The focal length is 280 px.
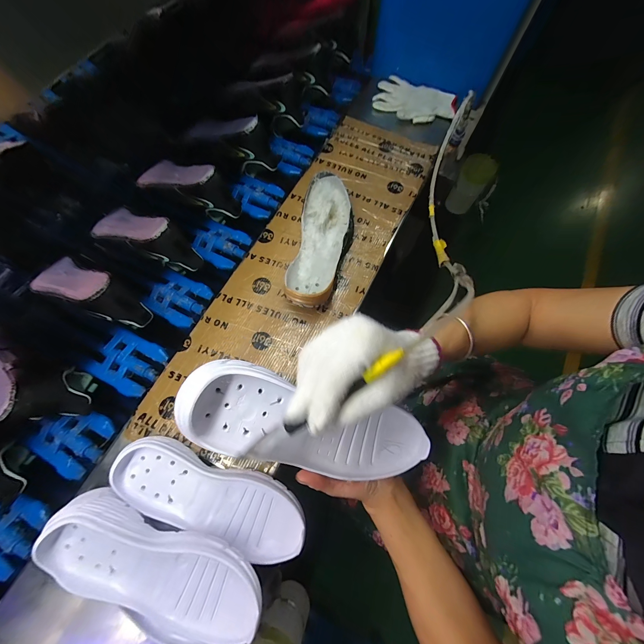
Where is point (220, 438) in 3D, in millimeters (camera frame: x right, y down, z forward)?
(-95, 109, 260)

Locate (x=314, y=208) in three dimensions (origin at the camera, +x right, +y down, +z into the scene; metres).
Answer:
(-0.013, -0.213, 0.518)

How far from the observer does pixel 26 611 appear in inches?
13.78

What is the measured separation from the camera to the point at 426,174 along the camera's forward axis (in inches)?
23.17

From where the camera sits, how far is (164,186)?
0.543 meters

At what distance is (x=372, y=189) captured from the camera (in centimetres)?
57.7

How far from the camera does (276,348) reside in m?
0.459

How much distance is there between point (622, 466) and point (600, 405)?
0.041 metres

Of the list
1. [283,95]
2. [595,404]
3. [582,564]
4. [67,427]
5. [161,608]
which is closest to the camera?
[582,564]

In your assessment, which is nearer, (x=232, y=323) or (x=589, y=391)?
(x=589, y=391)

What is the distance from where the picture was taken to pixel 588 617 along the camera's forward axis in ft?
0.476

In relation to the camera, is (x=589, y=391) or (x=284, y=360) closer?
(x=589, y=391)

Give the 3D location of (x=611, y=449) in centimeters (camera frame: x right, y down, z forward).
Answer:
(20.6, 9.1, 19.6)

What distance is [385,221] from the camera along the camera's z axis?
55.0 centimetres

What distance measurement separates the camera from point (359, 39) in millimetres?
667

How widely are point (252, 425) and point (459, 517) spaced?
0.286m

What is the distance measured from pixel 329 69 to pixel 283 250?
52.5 centimetres

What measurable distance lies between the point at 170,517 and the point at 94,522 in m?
0.080

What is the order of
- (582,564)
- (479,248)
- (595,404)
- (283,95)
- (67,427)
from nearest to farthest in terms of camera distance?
(582,564) → (595,404) → (67,427) → (283,95) → (479,248)

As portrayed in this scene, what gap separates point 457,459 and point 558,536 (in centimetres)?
18.8

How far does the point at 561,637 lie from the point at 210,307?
0.504m

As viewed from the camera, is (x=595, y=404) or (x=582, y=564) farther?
(x=595, y=404)

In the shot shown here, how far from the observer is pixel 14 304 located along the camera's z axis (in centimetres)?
51.8
